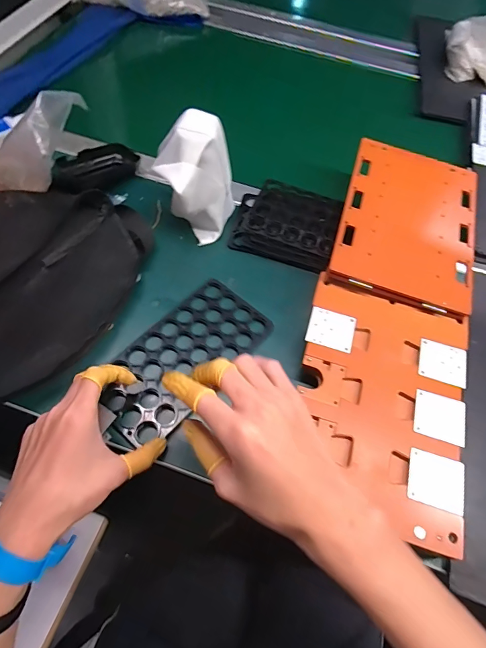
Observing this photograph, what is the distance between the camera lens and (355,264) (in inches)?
16.82

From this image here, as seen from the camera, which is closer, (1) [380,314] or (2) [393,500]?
(2) [393,500]

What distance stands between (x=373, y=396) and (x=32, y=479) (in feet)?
0.999

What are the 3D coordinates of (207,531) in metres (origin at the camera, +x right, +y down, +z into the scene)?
(-0.045, 0.262, 0.485)

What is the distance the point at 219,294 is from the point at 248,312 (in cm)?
4.2

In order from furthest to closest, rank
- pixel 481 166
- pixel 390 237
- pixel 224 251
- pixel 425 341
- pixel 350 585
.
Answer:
pixel 481 166
pixel 224 251
pixel 390 237
pixel 425 341
pixel 350 585

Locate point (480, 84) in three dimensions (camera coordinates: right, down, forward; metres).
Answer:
(0.432, -0.435, 0.699)

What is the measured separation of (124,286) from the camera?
443 mm

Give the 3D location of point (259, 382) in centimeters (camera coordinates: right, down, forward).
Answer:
(1.2, 4.2, 27.6)

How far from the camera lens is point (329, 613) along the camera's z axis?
396mm

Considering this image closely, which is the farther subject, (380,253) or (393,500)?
(380,253)

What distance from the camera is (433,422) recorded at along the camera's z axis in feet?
1.201

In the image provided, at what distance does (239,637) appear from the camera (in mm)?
399

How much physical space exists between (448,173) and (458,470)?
0.380 metres

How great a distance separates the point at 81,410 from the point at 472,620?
312 mm

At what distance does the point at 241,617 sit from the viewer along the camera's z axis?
0.412 meters

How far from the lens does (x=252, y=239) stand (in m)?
0.494

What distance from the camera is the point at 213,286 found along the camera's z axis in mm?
461

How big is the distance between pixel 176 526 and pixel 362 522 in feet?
1.097

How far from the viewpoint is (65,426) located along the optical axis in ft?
0.994

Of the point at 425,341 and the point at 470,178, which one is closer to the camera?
the point at 425,341

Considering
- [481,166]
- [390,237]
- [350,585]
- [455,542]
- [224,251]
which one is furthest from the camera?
[481,166]

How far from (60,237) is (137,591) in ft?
1.407
